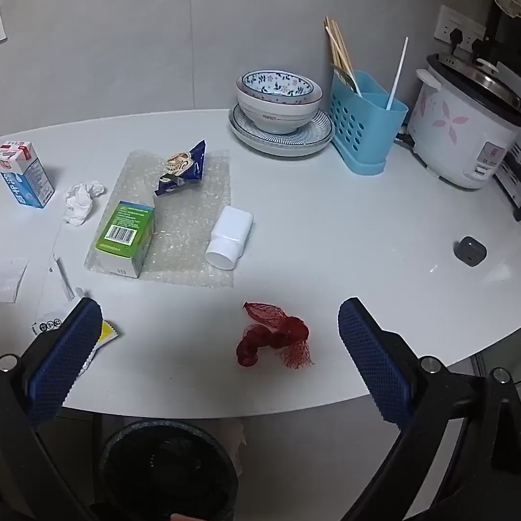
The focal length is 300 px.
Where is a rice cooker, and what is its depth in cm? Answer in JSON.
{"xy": [466, 121], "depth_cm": 35.2}
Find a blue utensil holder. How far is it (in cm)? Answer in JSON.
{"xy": [365, 128], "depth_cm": 40.8}
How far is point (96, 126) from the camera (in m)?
0.555
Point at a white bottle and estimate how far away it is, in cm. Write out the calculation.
Location: (230, 231)
Opposite edges: (218, 267), (238, 208)
Size in pixels = √((238 − 218)² + (267 − 208)²) = 62 px
Actual size ≈ 7.3 cm
Depth = focal length × actual size / size in pixels = 300 × 7.3 / 62 = 35.3 cm
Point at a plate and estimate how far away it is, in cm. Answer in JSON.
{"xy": [307, 145], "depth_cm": 44.5}
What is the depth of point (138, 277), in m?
0.340
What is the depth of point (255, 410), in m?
0.246
